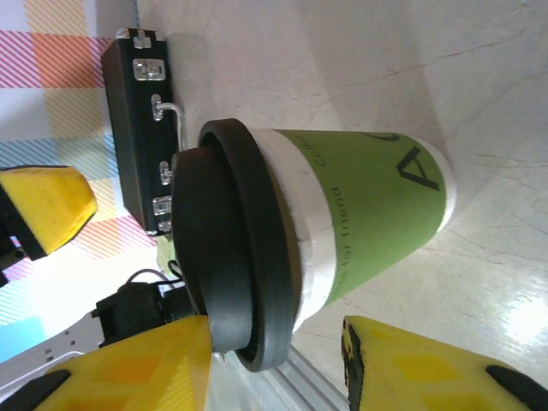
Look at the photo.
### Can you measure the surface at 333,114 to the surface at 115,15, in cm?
~58.3 centimeters

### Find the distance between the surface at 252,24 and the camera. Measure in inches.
That's 11.5 inches.

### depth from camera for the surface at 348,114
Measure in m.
Its depth is about 0.221 meters.

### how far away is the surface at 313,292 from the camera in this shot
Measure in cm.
The camera is 10.9 centimeters from the surface at 313,292.

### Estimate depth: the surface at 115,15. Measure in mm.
Close to 616 millimeters.

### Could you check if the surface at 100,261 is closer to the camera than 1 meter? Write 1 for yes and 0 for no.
1

